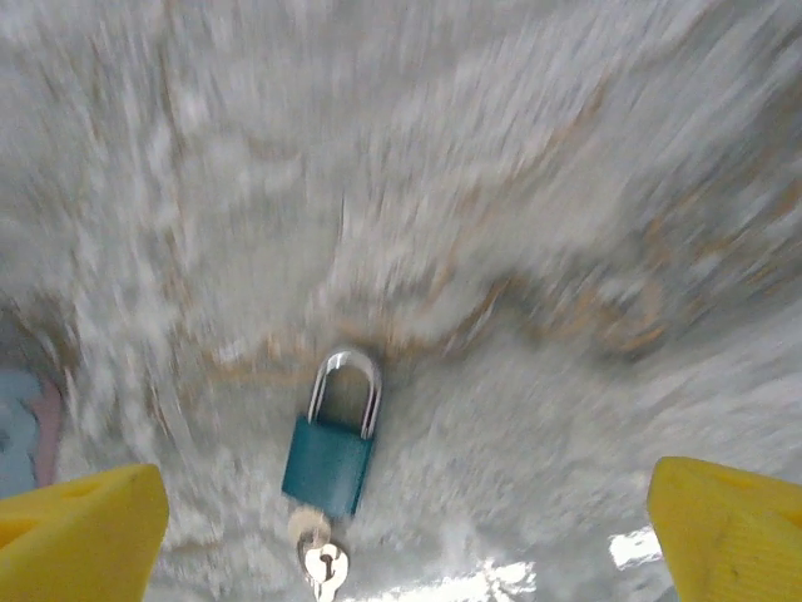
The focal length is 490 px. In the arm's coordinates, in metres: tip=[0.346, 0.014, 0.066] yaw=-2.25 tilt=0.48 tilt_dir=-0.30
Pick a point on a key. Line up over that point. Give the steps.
Key: at (322, 561)
Spot straight below the gripper: (442, 419)
Error right in the picture ~ -0.039 m
Error up in the picture ~ -0.047 m
Picture right, in the arm's axes = (cos(yaw), sin(yaw)) = (cos(-2.25), sin(-2.25)) = (-0.628, -0.778)
Picture up, in the arm's axes = (-sin(yaw), cos(yaw)) = (0.778, -0.628)
Move = error right * picture right + error up * picture up = -0.039 * (-0.628, -0.778) + (-0.047) * (0.778, -0.628) = (-0.012, 0.060) m
Goal = tip + move = (0.346, 0.014) + (-0.012, 0.060) = (0.334, 0.074) m
Distance to move = sqrt((-0.012)**2 + 0.060**2) = 0.061 m
Lined up already (within 0.02 m)? 0.061 >= 0.02, so no
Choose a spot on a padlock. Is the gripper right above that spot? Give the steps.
Padlock: at (328, 467)
Spot straight below the gripper: (442, 419)
Error right in the picture ~ -0.032 m
Error up in the picture ~ -0.013 m
Picture right, in the arm's axes = (cos(yaw), sin(yaw)) = (cos(-2.25), sin(-2.25)) = (-0.628, -0.778)
Picture up, in the arm's axes = (-sin(yaw), cos(yaw)) = (0.778, -0.628)
Move = error right * picture right + error up * picture up = -0.032 * (-0.628, -0.778) + (-0.013) * (0.778, -0.628) = (0.010, 0.033) m
Goal = tip + move = (0.346, 0.014) + (0.010, 0.033) = (0.356, 0.047) m
Distance to move = sqrt(0.010**2 + 0.033**2) = 0.034 m
Lined up (within 0.02 m)? 0.034 >= 0.02, so no
